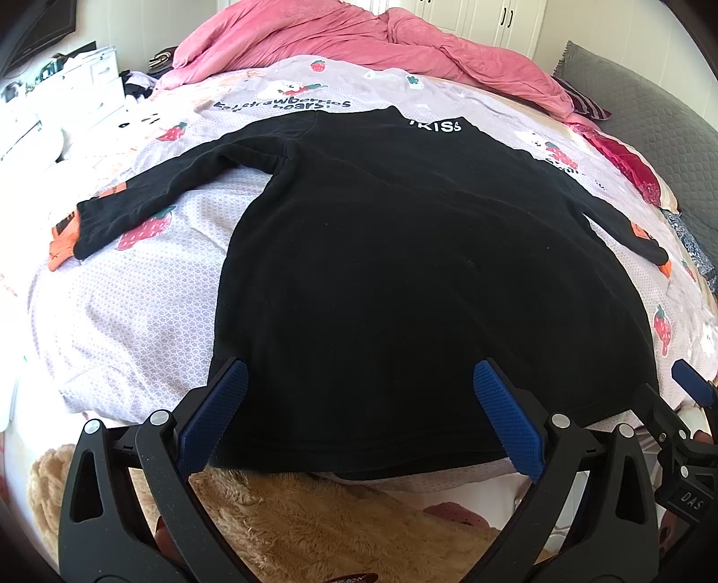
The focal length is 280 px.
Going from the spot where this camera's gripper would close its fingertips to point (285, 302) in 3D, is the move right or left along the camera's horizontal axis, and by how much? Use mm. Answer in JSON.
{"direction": "left", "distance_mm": 43}

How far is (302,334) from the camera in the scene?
15.1 cm

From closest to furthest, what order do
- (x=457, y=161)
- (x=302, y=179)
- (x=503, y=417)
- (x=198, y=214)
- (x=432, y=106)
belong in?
1. (x=503, y=417)
2. (x=198, y=214)
3. (x=302, y=179)
4. (x=457, y=161)
5. (x=432, y=106)

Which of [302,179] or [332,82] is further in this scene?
[332,82]

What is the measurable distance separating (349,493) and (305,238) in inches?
6.77

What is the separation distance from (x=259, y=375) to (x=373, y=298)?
81mm

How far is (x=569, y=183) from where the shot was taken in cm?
34.7

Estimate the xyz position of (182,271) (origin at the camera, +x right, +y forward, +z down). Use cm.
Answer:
(-12.6, 17.0, -1.1)

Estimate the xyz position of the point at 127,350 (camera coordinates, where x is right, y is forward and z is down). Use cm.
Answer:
(-15.3, 13.1, 4.2)

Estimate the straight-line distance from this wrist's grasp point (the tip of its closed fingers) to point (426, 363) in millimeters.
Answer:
45

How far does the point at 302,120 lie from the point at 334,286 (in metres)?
0.277

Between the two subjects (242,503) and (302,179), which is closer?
(242,503)

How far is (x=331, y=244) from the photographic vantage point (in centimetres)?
18.9

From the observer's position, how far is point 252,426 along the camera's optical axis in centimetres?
12.1

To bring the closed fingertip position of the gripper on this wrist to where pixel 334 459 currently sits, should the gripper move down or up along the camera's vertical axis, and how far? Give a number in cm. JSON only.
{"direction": "down", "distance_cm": 5.3}

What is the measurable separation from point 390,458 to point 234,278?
13.9 cm

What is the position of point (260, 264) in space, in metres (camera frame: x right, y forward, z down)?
(-0.063, 0.170, -0.014)

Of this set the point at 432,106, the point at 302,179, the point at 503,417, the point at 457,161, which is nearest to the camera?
the point at 503,417

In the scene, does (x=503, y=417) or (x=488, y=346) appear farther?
(x=488, y=346)

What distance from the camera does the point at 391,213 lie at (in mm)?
224

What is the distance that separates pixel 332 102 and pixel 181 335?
45.9 cm

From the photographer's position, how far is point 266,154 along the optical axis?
25.0 centimetres

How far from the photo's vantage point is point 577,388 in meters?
0.145

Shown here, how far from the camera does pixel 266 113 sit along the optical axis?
37.3 centimetres

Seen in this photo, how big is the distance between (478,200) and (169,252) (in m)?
0.290

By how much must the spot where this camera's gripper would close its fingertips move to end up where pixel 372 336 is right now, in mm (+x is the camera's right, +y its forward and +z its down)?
(8, 25, -6)

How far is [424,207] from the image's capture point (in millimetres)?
237
